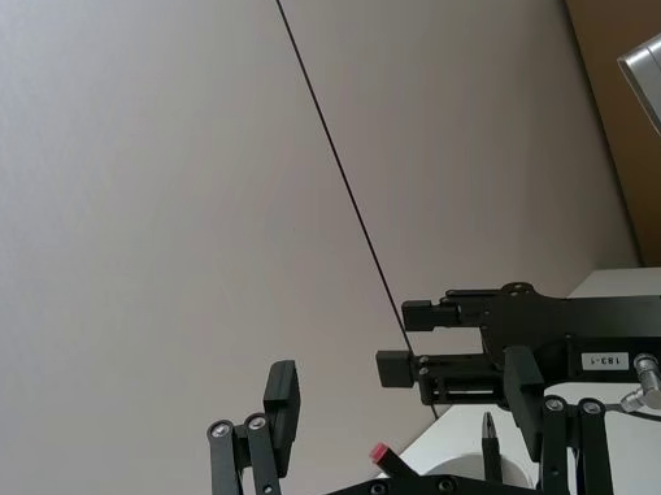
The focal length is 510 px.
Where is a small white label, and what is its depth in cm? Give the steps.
Pixel: (592, 359)
Endpoints: (582, 361), (627, 361)
Span in the image = 627 - 582 = 45 px
Actual span ≈ 2.0 cm
Depth = focal length · actual span / span in the image = 510 · 2.0 / 45 = 22.7 cm
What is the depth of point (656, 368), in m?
0.23
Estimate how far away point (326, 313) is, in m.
0.52
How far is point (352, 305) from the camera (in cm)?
53.9
